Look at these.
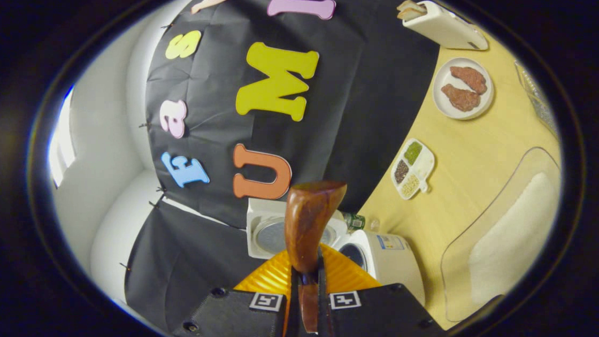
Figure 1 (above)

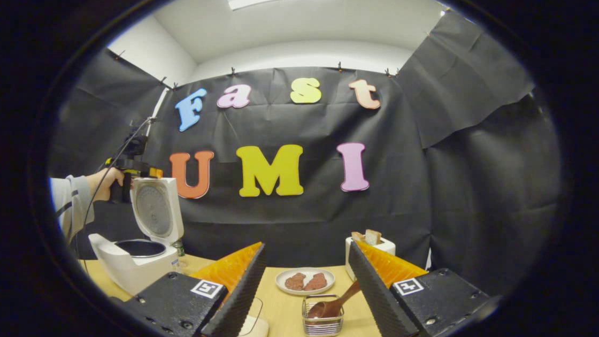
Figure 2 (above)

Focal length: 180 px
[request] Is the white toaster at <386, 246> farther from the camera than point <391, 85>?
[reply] no
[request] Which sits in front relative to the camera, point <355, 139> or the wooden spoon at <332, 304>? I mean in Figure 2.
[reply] the wooden spoon at <332, 304>
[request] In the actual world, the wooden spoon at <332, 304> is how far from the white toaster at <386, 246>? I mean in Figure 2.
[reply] approximately 26.6 centimetres
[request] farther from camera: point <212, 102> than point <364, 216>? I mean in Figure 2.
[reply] yes
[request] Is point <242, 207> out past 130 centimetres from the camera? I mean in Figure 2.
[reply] no
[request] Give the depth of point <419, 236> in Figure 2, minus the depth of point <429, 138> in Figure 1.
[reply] 34.5 centimetres
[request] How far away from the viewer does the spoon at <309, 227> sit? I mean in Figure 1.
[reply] approximately 8.5 centimetres
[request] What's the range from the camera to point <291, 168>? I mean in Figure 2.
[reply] approximately 95.0 centimetres
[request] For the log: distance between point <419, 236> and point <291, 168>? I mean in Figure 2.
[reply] approximately 87.2 centimetres
